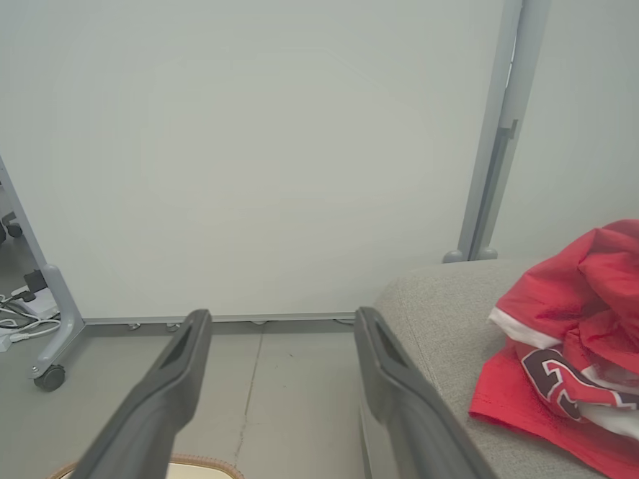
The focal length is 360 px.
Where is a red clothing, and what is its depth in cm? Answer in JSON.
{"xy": [617, 346], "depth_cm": 23.6}
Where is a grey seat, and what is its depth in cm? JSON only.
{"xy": [437, 316], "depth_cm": 40.2}
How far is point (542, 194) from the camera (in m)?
0.70
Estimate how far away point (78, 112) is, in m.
0.66
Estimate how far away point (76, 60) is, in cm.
61.5
